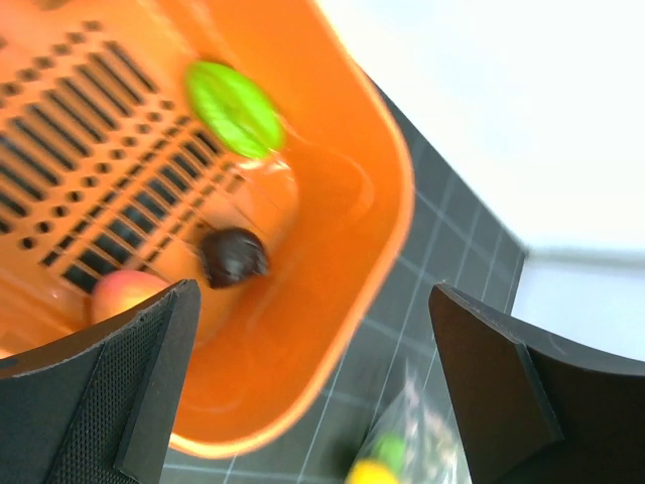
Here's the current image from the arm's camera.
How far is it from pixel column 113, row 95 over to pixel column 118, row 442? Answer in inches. 12.2
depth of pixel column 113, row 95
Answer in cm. 32.0
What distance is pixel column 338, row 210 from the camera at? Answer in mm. 394
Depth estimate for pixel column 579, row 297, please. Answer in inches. 32.8
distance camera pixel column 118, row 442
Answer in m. 0.090
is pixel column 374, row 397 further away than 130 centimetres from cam Nope
